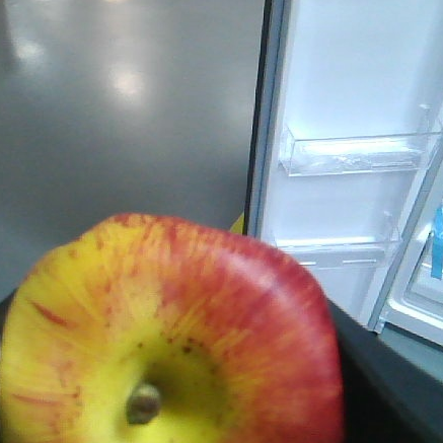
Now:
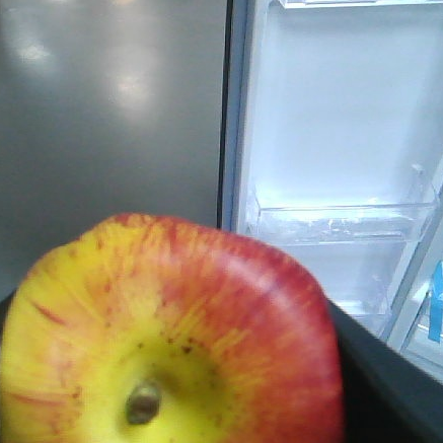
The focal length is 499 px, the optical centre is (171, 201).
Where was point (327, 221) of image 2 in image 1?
[349, 154]
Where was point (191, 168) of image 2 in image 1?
[200, 146]
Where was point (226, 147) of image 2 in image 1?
[263, 91]
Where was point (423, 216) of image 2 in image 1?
[431, 145]
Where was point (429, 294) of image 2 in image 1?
[431, 234]
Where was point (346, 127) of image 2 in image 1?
[365, 70]
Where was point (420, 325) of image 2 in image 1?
[423, 264]
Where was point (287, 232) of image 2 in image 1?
[316, 163]
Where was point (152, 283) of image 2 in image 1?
moved
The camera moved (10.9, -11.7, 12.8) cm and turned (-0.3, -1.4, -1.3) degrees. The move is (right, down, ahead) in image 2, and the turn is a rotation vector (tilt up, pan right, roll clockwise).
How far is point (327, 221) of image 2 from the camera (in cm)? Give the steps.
In image 1: (349, 154)
Lens distortion: small
Without the rotation = (349, 154) rotated by (0.3, 1.4, 1.3) degrees = (364, 155)
Parallax in y = 155 - 221 = -66 px
Pixels from centre = 155 - 201 = -46 px
Depth = (focal length * move down - pixels from centre * move ahead) / parallax = (499 * (-11.7) - (-46) * 12.8) / (-66) = (-5838.3 - (-588.8)) / (-66) = -5249.5 / (-66) = 79.5 cm
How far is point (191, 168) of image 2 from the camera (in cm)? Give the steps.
In image 1: (200, 146)
Lens distortion: small
Without the rotation = (200, 146) rotated by (0.3, 1.4, 1.3) degrees = (214, 144)
Parallax in y = 144 - 168 = -24 px
Pixels from centre = 144 - 201 = -57 px
Depth = (focal length * move down - pixels from centre * move ahead) / parallax = (499 * (-11.7) - (-57) * 12.8) / (-24) = (-5838.3 - (-729.6)) / (-24) = -5108.7 / (-24) = 212.9 cm
